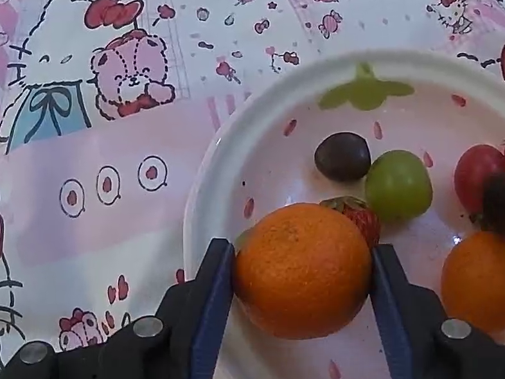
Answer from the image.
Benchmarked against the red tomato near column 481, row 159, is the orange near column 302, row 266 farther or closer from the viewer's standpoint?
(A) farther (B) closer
B
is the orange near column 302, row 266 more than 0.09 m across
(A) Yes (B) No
B
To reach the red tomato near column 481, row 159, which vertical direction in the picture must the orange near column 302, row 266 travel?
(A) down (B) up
B
